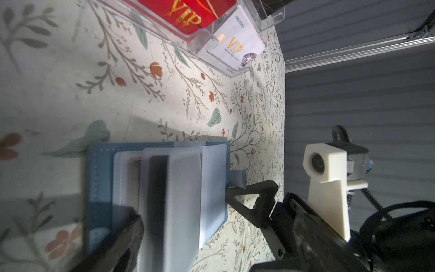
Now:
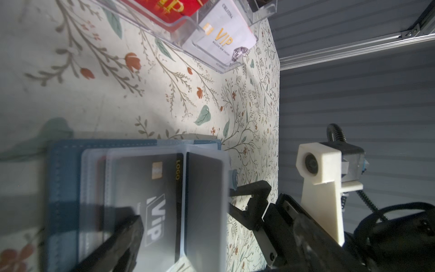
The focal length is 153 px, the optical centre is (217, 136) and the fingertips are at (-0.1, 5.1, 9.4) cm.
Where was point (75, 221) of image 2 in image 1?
[109, 216]
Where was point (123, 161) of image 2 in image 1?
[148, 161]
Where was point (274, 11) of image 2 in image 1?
[282, 19]
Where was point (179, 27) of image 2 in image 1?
[195, 37]
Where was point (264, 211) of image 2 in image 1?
[272, 209]
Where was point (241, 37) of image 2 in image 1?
[251, 44]
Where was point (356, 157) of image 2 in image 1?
[361, 156]
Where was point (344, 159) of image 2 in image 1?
[349, 158]
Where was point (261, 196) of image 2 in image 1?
[269, 195]
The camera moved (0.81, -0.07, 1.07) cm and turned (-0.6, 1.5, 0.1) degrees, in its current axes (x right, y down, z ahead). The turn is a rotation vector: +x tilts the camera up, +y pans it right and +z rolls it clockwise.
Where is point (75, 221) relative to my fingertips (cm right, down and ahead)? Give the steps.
Match in image 1: (109, 216)
Lens distortion: small
Corrected for the turn = (109, 216) rotated by (0.6, -1.5, -0.1) degrees = (104, 216)
Disparity in x = 104 - 75 = 29 px
Pixels from centre = 104 - 217 = -113 px
Depth = (focal length × move right - pixels from centre × move ahead) / disparity = (153 × 0.81 - (-113) × 1.07) / 29 = (123.93 - (-120.91)) / 29 = 244.84 / 29 = 8.4 cm
Right of the camera ≈ -7.9 cm
Down from the camera ≈ 4.4 cm
From the fingertips = (right, down, depth) - fingertips = (-7.9, 4.4, 8.4) - (-0.1, 5.1, 9.4) = (-7.8, -0.7, -1.0) cm
Between the fingers? no
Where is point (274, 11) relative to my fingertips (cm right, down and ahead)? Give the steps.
Match in image 1: (282, 19)
Lens distortion: small
Corrected for the turn = (282, 19) rotated by (0.6, -1.5, -0.1) degrees = (278, 18)
Disparity in y = 18 - 11 = 7 px, too small to triangulate
Depth by eye ≈ 18.2 cm
Right of the camera ≈ 6.8 cm
Down from the camera ≈ -13.9 cm
From the fingertips = (right, down, depth) - fingertips = (6.8, -13.9, 18.2) - (-0.1, 5.1, 9.4) = (6.9, -19.0, 8.8) cm
Between the fingers? no
